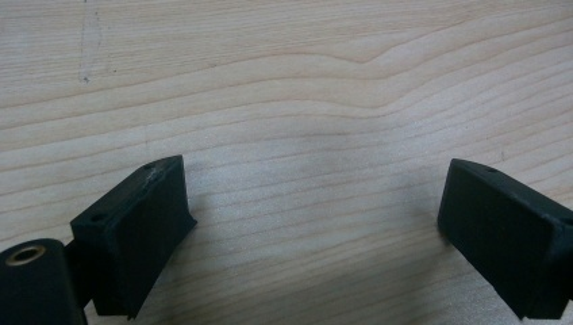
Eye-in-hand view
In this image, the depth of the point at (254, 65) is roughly 13 centimeters.
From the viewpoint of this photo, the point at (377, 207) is 10 centimeters away.
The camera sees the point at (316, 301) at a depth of 9 centimeters.
